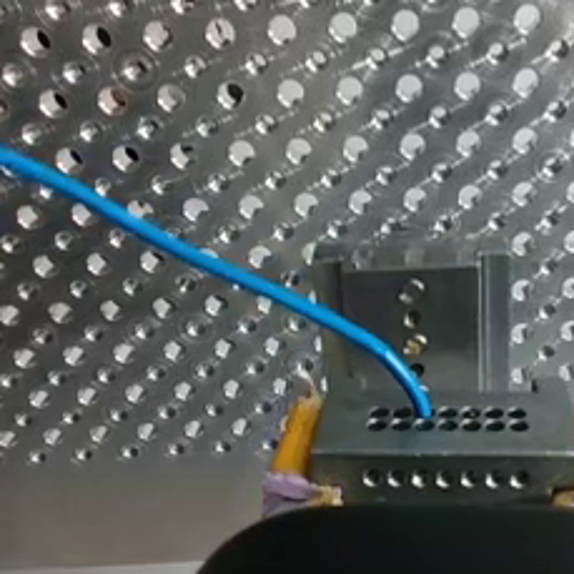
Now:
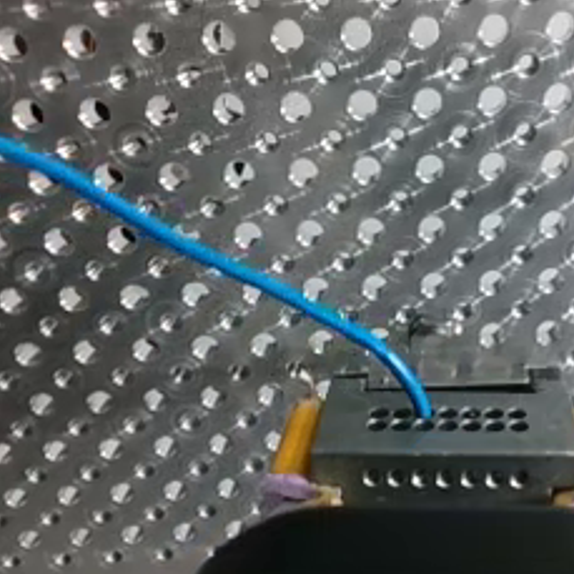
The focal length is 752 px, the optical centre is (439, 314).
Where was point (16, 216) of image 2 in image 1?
[27, 137]
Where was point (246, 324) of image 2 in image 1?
[243, 238]
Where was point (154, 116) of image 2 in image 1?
[150, 40]
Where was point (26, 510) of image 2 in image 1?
[49, 410]
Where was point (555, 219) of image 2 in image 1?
[527, 136]
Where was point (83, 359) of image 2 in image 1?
[96, 271]
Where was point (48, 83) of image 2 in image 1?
[51, 10]
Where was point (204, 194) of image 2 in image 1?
[199, 114]
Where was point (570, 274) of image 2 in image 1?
[542, 188]
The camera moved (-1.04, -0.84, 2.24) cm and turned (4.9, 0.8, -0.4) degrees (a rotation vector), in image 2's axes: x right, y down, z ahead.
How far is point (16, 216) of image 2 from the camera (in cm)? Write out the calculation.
Match in image 1: (27, 137)
Lens distortion: small
Without the rotation = (27, 137) rotated by (-4.9, -0.8, 0.4) degrees = (21, 200)
Shift in y = 200 − 216 = -16 px
Pixels from centre = 200 − 314 = -114 px
Depth = (focal length × move down − pixels from centre × move ahead) ÷ shift = (752 × (-0.84) − (-114) × 2.24) ÷ (-16) = (-631.68 − (-255.36)) ÷ (-16) = -376.32 ÷ (-16) = 23.5 cm
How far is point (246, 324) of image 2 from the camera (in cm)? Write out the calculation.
Match in image 1: (243, 238)
Lens distortion: small
Without the rotation = (243, 238) rotated by (-4.9, -0.8, 0.4) degrees = (233, 301)
Shift in y = 301 − 324 = -23 px
Pixels from centre = 301 − 314 = -13 px
Depth = (focal length × move down − pixels from centre × move ahead) ÷ shift = (752 × (-0.84) − (-13) × 2.24) ÷ (-23) = (-631.68 − (-29.12)) ÷ (-23) = -602.56 ÷ (-23) = 26.2 cm
